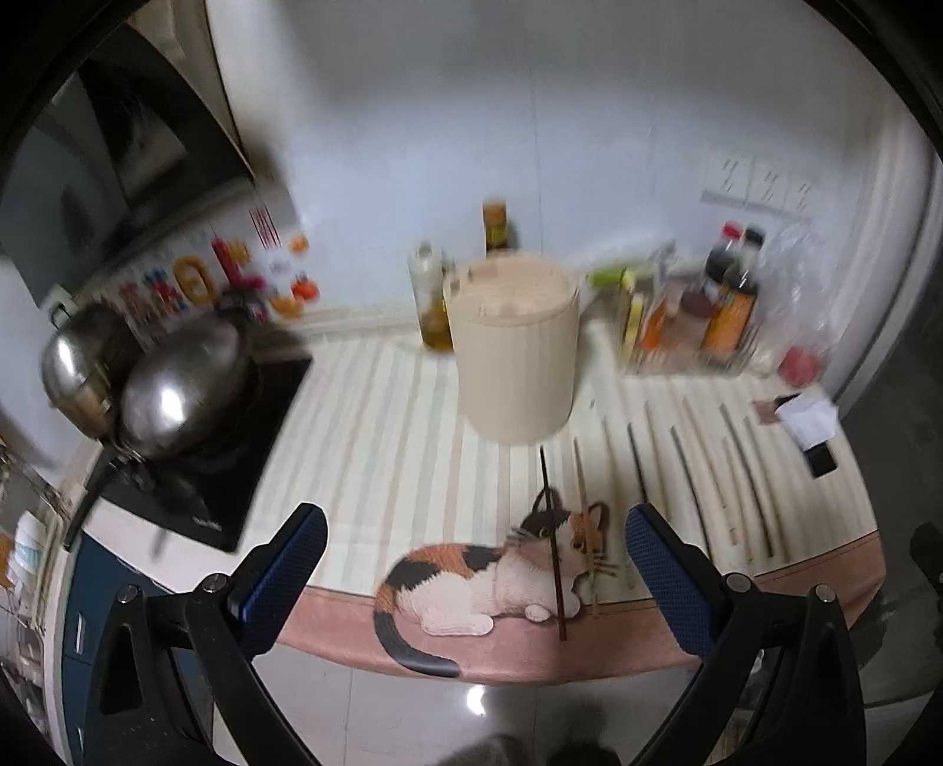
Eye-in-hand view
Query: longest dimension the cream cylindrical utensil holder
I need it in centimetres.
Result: 22.8
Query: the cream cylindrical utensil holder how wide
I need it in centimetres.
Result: 13.3
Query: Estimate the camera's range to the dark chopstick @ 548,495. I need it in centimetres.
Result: 41.9
